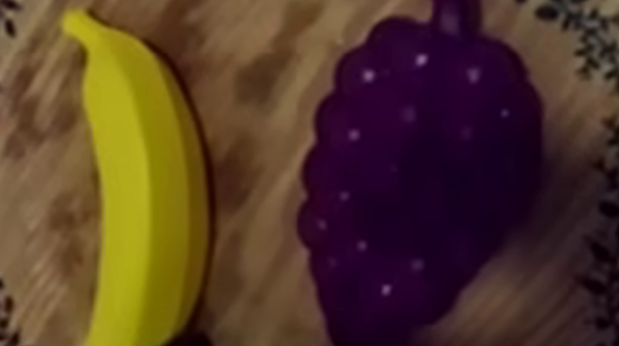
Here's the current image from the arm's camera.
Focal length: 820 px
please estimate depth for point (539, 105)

10.0 inches

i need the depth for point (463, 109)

8.8 inches

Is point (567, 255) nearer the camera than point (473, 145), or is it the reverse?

Point (473, 145)

